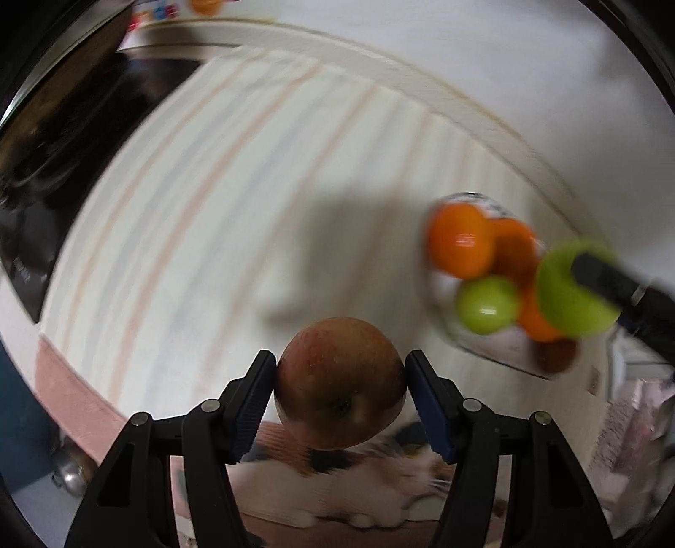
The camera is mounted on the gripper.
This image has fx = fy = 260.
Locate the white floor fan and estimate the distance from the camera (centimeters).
not in view

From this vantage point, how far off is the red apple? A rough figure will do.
9 centimeters

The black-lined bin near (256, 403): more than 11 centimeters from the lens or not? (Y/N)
no black-lined bin in view

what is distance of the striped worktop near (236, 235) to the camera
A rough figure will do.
20 centimeters

